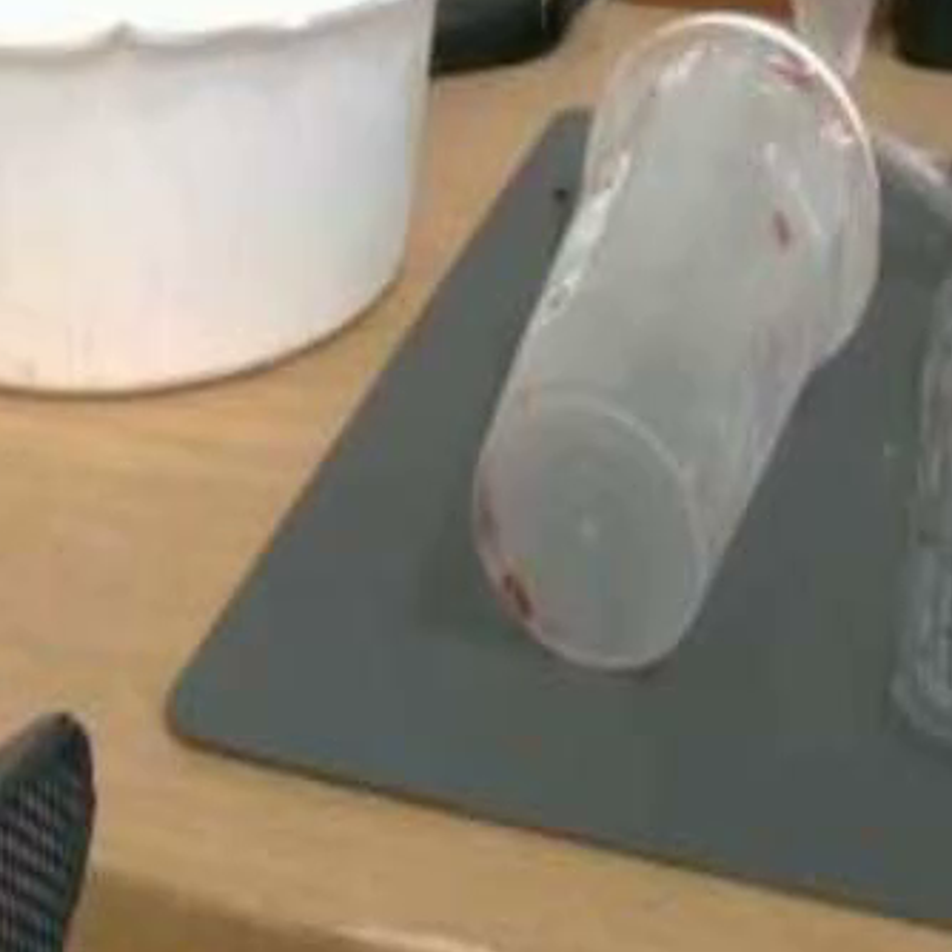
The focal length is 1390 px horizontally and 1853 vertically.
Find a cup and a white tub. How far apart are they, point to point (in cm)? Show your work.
Cup: at (708, 280), depth ~ 32.9 cm
White tub: at (109, 72), depth ~ 36.6 cm
Difference in the image plane ~ 16.1 cm
Depth difference = 36.6 - 32.9 = 3.7 cm
Total distance = sqrt(difference in the image plane**2 + depth difference**2) = sqrt(16.1**2 + 3.7**2) = 16.5 cm
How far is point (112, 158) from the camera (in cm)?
38.1
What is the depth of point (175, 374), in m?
0.425
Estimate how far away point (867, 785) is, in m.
0.299
